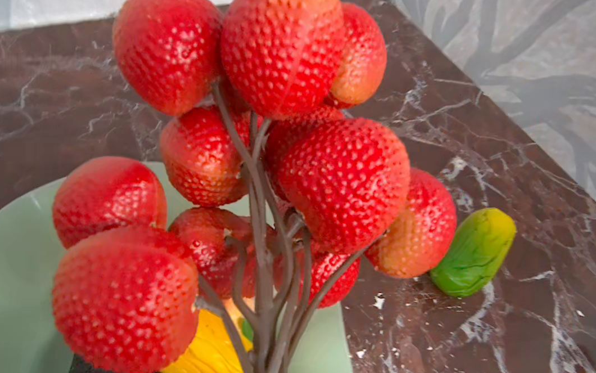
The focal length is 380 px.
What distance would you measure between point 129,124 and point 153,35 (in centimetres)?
27.5

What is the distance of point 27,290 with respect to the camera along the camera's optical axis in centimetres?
20.3

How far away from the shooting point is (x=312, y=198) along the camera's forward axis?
10.9cm

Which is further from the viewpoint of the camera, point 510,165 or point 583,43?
point 583,43

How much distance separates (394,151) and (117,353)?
8.8 cm

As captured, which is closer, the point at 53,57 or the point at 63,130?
the point at 63,130

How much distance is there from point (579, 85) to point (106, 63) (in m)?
0.623

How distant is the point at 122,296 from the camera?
0.085 meters

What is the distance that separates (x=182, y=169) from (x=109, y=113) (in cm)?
27.3

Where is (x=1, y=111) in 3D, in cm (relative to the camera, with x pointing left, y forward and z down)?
(25.0, 30.9, -5.8)

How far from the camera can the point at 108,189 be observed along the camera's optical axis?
0.112 metres

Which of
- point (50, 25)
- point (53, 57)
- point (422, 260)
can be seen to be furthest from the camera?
point (50, 25)

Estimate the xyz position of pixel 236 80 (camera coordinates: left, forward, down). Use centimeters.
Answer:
(1.8, 10.8, -2.7)

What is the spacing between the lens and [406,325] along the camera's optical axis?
0.328 m

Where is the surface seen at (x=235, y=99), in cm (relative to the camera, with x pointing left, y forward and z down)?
(2.0, 12.2, -2.5)

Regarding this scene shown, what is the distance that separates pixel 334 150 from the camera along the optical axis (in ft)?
0.359

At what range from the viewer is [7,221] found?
201mm

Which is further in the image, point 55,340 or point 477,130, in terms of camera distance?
point 477,130

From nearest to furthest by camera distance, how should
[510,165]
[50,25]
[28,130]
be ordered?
[28,130], [50,25], [510,165]

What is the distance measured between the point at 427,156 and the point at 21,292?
0.428 meters

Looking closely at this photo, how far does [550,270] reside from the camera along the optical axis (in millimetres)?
436

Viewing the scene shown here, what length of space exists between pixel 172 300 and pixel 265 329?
1.00 inches

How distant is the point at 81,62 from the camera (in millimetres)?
371
